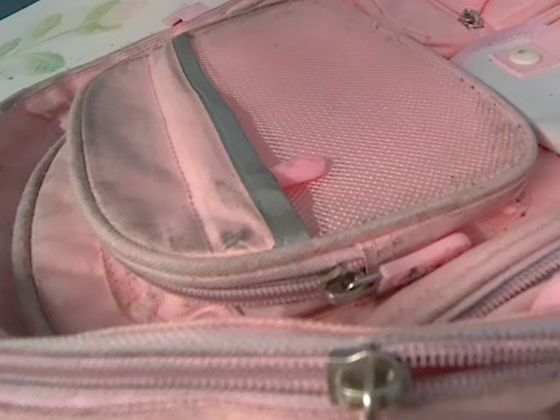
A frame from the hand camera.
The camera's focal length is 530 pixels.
Estimate the camera's range to point (164, 255). (Unit: centimetres) Roughly is fine. Answer in a sentence. Its depth is about 17 centimeters.
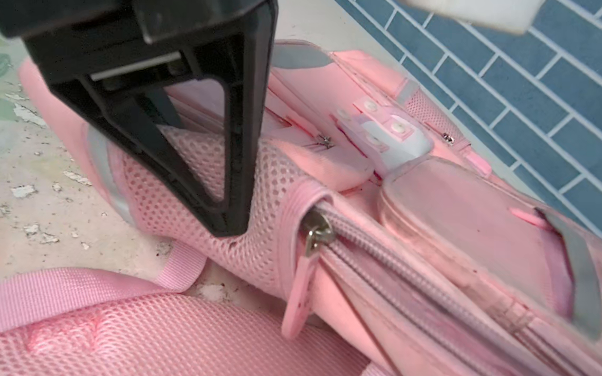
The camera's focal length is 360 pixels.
Estimate the camera's range to point (13, 305). (Unit: centimetres) Roughly is fine. Answer in a sentence. Its depth is about 14 centimeters.
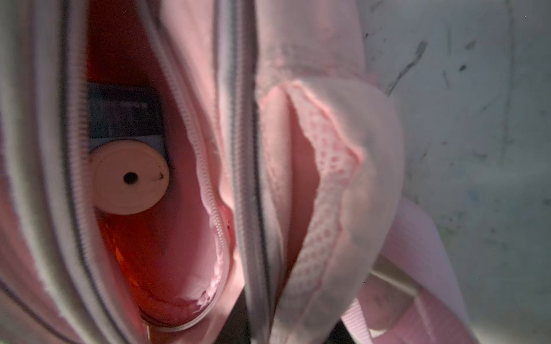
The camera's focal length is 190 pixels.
Estimate the camera's range to point (427, 192). (Unit: centimetres) Roughly is fine. Answer in a sentence. Its depth is about 8 centimeters.
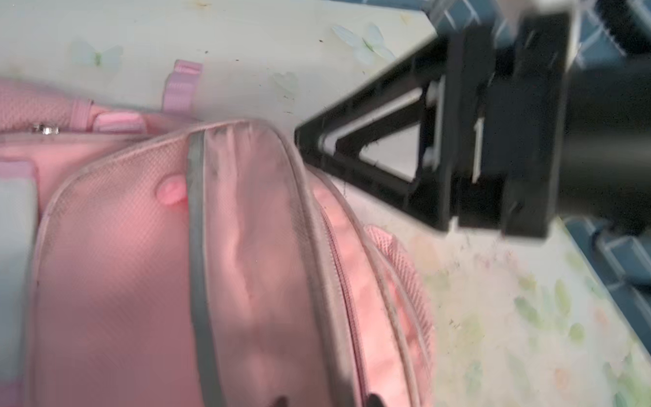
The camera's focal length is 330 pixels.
Estimate the camera's range to point (247, 102). (Unit: centimetres) Roughly is fine. Answer in a sentence. Its depth is about 37 centimeters.
